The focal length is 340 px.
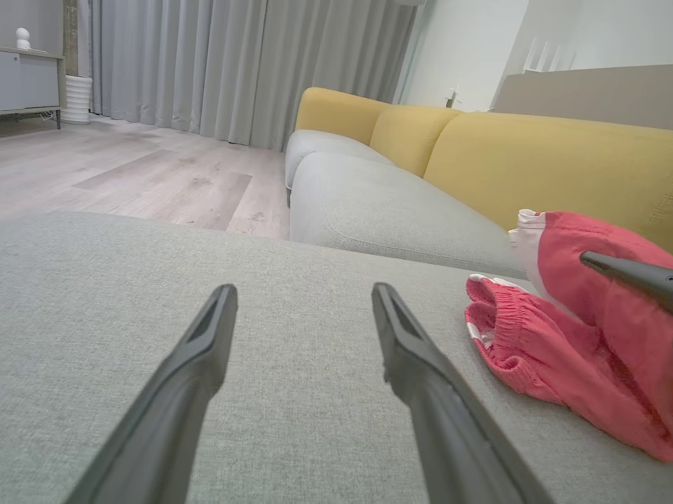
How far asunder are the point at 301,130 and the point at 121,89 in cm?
197.9

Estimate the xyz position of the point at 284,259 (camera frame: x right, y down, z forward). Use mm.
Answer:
(-62, 9, 398)

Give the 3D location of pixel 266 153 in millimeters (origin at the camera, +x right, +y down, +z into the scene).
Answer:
(-684, -950, 3296)

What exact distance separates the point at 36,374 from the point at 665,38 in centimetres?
196.7

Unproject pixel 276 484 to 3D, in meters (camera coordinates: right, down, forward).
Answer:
(-0.030, 0.118, 0.165)

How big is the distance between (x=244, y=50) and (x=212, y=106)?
604mm

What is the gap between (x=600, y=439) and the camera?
0.828 feet

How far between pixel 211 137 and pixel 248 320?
142.28 inches

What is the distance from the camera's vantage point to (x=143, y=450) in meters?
0.054

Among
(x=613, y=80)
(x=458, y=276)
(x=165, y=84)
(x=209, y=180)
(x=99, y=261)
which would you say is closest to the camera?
(x=99, y=261)

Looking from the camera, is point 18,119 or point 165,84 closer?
point 18,119

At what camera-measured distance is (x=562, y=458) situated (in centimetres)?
22.8

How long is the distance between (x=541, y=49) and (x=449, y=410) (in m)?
2.183

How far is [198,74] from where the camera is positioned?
3.226 metres

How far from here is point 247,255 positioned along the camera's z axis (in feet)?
1.271

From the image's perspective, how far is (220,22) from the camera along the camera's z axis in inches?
121.29

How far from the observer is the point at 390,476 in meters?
0.186

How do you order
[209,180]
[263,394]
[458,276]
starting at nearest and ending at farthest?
[263,394]
[458,276]
[209,180]

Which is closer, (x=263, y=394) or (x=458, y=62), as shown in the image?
(x=263, y=394)

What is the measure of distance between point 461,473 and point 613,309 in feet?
0.924

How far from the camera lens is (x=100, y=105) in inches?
124.46

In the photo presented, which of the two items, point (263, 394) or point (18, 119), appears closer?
point (263, 394)

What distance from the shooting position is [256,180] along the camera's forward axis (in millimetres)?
2237
